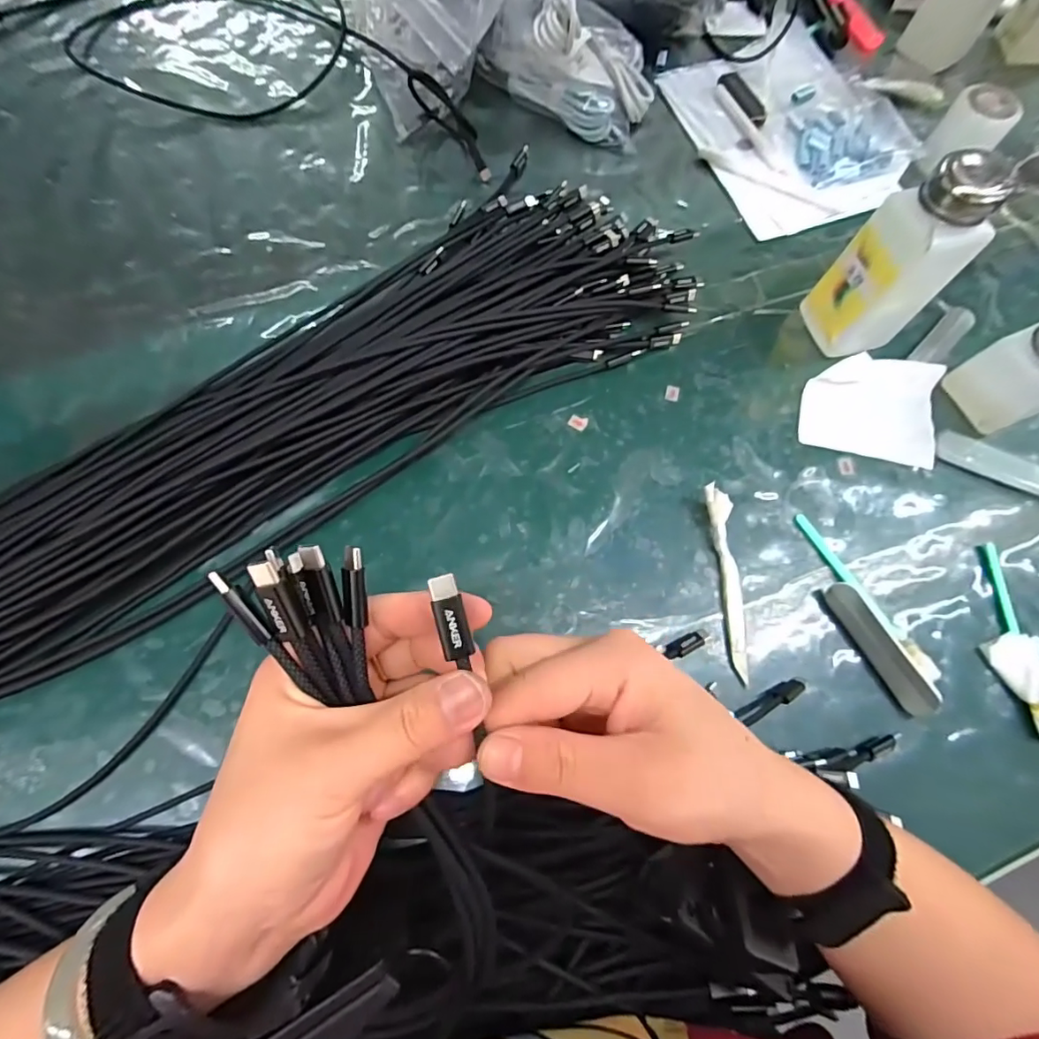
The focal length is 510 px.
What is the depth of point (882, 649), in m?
0.303
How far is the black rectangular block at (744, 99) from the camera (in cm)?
47.0
